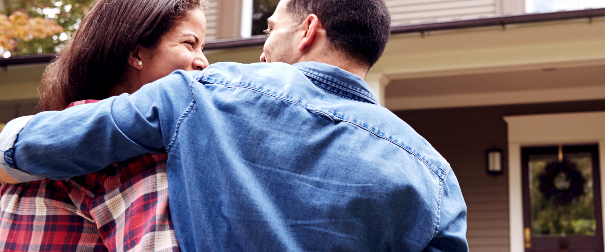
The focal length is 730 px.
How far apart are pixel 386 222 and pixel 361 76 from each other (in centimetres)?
41

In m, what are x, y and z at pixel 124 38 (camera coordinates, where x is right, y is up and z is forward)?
(-0.34, 0.17, 1.45)

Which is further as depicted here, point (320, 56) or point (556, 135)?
point (556, 135)

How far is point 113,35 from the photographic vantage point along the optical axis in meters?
1.45

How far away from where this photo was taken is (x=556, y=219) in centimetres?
848

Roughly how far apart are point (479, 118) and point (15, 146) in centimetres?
808

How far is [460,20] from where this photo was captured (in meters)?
6.44

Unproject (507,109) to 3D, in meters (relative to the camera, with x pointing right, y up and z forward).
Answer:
(2.51, 0.20, 8.76)

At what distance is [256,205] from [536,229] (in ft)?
26.4

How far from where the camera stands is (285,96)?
46.1 inches

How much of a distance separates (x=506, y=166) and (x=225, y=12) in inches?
159

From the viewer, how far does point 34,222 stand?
4.25 ft

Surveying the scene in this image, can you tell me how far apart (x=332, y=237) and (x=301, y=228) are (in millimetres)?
47

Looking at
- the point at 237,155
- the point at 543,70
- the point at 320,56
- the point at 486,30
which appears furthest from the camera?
the point at 543,70

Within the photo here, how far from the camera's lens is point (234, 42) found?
7.33m

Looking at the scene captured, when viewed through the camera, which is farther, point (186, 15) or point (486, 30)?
point (486, 30)

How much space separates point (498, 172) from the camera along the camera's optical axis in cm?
864

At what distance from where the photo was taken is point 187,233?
1.13 meters

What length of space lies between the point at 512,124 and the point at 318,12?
7.69m

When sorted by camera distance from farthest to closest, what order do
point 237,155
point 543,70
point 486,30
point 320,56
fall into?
1. point 543,70
2. point 486,30
3. point 320,56
4. point 237,155

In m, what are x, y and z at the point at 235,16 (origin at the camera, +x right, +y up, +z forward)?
(-0.84, 1.40, 9.51)

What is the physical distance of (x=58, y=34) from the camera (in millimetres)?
15959
